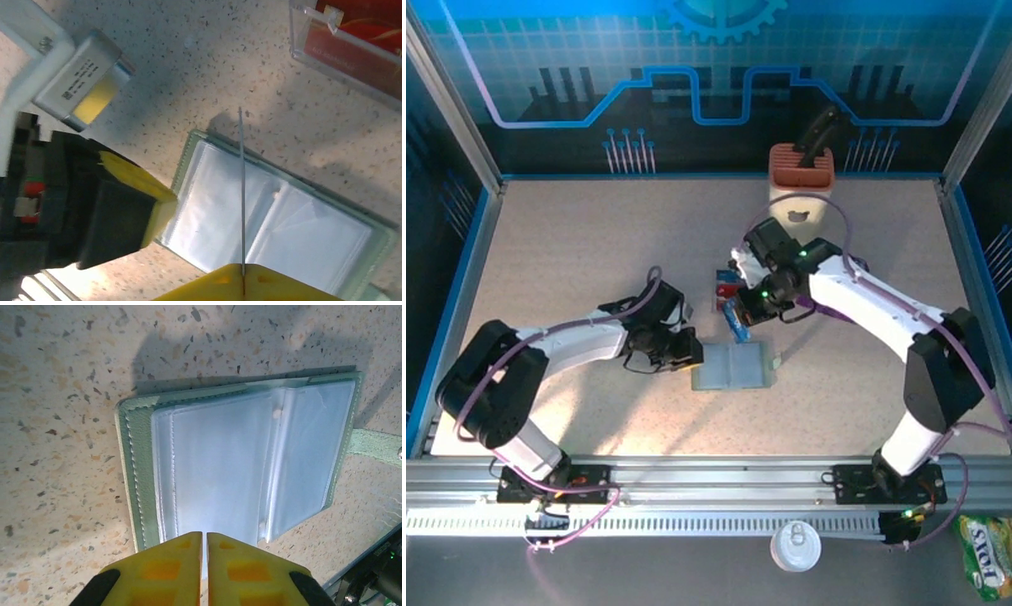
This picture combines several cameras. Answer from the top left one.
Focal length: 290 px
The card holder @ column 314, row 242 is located 114 millimetres from the end effector's fingertips.
